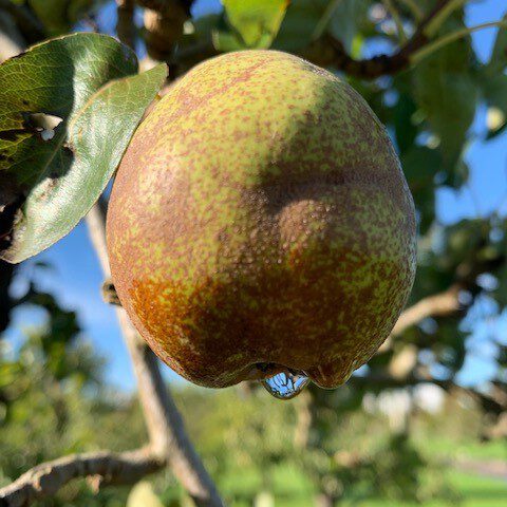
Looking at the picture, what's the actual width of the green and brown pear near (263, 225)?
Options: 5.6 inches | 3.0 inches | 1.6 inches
3.0 inches
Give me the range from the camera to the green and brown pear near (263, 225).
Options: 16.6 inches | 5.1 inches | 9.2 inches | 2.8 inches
9.2 inches
